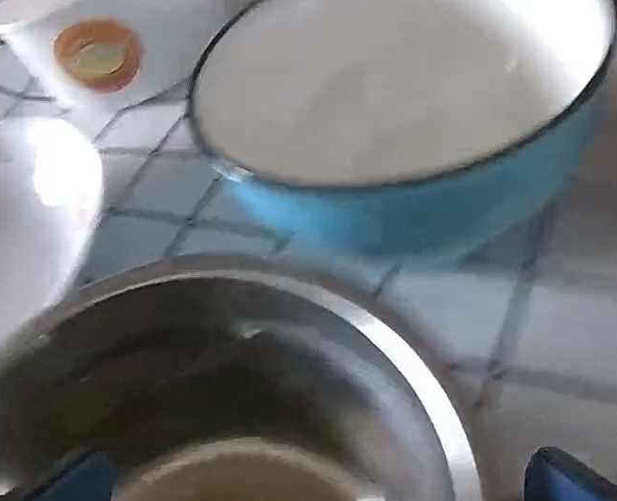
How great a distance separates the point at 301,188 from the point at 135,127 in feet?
0.687

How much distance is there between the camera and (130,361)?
20.9 cm

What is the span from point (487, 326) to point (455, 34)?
0.358ft

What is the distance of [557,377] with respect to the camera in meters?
0.204

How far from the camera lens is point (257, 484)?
8.20 inches

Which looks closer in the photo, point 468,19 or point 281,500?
point 281,500

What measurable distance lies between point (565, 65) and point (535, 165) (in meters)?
0.047

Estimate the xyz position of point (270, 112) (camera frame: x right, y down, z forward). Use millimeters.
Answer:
(-13, -49, 249)

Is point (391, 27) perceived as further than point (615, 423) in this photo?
Yes

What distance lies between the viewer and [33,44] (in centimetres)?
33.5

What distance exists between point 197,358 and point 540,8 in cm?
16.2

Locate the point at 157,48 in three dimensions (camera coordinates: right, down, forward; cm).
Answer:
(-7.8, -10.5, 35.0)

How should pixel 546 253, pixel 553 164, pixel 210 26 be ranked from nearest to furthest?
pixel 553 164, pixel 546 253, pixel 210 26

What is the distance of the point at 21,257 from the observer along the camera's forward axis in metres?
0.311

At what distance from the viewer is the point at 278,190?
0.190 meters

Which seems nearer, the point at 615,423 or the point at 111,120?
the point at 615,423

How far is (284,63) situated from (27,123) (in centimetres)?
15.0

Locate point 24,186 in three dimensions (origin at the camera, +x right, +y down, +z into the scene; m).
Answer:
(-0.142, -0.033, 0.333)

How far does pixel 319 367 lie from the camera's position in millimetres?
189

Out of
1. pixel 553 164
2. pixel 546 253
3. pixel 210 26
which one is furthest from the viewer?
pixel 210 26

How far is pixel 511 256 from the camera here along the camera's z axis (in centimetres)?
23.9

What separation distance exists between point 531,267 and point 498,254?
1.3 centimetres

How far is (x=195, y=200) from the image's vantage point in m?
0.311
